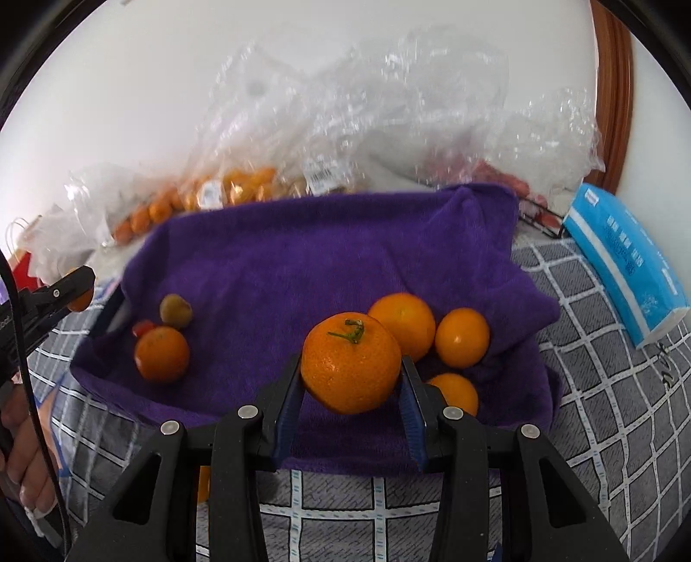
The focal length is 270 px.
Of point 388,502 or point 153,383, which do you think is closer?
point 388,502

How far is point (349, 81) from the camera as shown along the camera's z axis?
200mm

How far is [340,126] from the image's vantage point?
0.234 meters

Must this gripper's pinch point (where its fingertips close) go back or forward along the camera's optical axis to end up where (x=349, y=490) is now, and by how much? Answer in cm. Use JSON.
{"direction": "back", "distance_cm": 2.3}

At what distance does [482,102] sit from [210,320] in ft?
0.940

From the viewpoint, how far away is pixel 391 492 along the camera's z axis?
0.104 meters

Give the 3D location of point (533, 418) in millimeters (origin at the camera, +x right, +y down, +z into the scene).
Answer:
(82, 55, 89)

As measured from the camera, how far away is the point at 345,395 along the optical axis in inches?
3.70

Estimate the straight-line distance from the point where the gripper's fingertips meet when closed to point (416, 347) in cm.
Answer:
3.5

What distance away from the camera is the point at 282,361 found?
156 mm

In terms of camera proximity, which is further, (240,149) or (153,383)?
(240,149)

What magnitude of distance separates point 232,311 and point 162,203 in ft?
0.961

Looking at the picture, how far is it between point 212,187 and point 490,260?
331 mm

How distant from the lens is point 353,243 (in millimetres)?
225

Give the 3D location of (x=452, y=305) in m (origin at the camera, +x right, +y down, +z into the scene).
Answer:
(0.069, 0.008, 0.171)

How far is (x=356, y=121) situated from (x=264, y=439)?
0.267 meters

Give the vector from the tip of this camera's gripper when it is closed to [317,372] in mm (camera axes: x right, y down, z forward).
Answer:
(-14, -7, -32)

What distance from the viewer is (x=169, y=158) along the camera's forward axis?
345 mm

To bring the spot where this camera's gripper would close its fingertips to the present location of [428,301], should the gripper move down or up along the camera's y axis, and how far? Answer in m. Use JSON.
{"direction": "up", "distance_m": 0.032}

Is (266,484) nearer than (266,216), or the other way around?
(266,484)

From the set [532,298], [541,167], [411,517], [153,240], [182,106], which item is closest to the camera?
[411,517]

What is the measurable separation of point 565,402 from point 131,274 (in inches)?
14.24

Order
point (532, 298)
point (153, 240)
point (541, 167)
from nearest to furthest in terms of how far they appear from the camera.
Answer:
point (532, 298) → point (153, 240) → point (541, 167)

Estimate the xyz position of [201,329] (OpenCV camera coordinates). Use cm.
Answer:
(-11.3, 2.6, 17.8)

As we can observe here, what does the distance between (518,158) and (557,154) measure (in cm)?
6.6

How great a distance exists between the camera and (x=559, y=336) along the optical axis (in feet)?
0.482

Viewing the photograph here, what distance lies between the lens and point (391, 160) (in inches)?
9.70
